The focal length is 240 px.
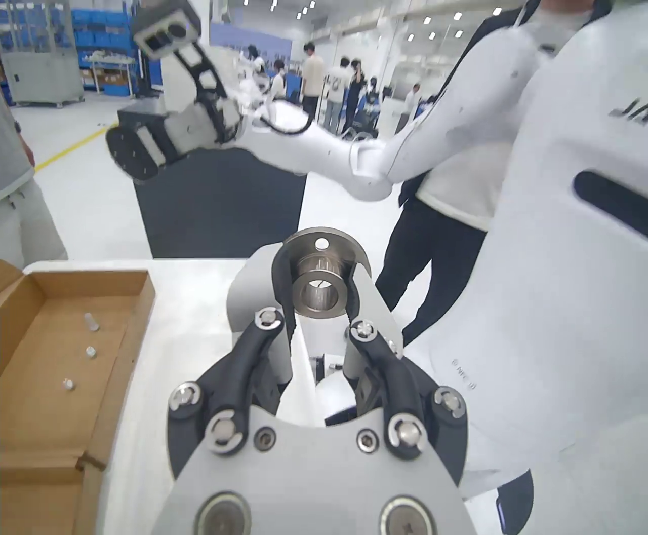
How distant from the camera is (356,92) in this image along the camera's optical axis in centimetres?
467.6

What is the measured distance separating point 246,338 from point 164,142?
294 millimetres

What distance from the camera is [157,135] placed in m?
0.262

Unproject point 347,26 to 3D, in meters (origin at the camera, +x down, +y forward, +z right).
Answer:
(-5.746, 5.334, 0.742)

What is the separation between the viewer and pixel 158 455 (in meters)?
0.308

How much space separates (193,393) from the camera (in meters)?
0.071

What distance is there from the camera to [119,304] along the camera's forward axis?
0.470 metres

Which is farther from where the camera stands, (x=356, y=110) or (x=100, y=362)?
(x=356, y=110)

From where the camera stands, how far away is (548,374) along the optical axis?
0.220 m

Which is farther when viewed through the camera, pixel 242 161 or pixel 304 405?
pixel 242 161

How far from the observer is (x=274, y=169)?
42.16 inches

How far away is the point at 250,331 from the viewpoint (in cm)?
8.8

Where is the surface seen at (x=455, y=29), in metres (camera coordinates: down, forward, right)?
(-5.126, 4.670, 2.966)

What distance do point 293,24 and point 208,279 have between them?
7332 mm

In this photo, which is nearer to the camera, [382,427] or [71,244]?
[382,427]

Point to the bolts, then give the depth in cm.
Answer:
(91,351), 38.3 cm

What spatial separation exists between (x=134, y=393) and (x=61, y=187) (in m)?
2.665

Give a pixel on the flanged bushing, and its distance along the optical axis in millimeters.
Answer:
[315, 296], 139 millimeters

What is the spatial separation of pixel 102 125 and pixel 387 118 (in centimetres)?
537.3
